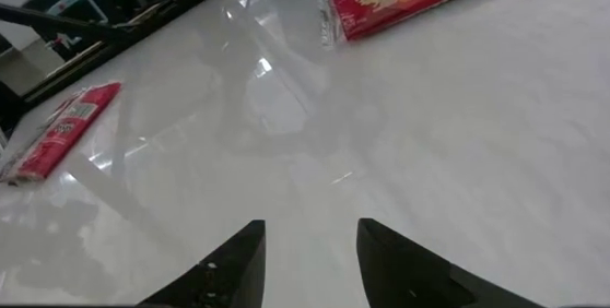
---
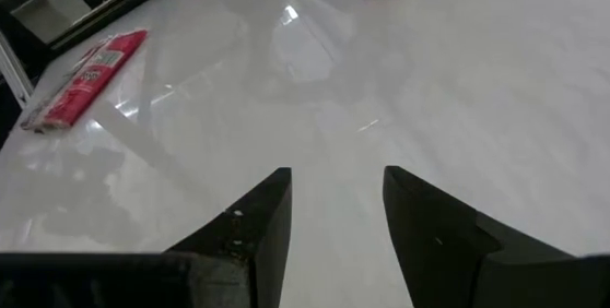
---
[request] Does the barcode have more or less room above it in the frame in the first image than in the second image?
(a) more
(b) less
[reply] (a) more
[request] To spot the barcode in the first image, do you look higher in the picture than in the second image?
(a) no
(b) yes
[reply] (a) no
